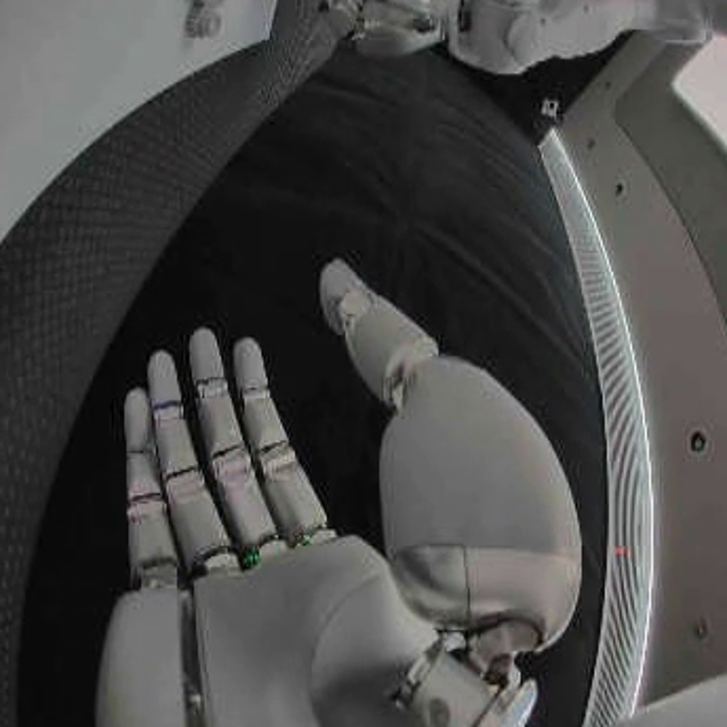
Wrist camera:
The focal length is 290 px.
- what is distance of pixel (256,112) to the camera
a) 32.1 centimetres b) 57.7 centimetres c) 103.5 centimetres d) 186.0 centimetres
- a) 32.1 centimetres
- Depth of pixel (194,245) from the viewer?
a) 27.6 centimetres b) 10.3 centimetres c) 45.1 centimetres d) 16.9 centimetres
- a) 27.6 centimetres
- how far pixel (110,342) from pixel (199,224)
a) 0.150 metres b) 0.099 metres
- a) 0.150 metres
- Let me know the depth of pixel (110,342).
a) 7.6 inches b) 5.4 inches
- a) 7.6 inches
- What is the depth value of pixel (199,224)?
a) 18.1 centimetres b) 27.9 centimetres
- b) 27.9 centimetres
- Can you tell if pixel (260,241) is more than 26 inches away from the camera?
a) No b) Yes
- a) No
